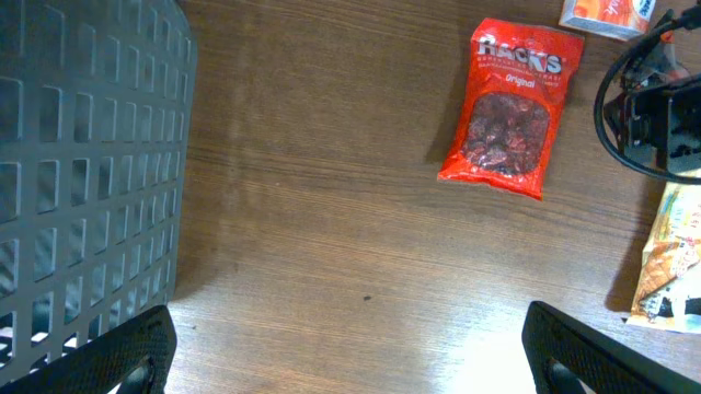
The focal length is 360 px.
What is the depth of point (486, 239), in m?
0.40
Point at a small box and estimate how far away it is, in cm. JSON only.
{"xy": [615, 18], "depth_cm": 33.5}
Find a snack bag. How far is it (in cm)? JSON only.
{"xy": [524, 64], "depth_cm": 34.5}
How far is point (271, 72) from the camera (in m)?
0.38
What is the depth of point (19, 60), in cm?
16.2
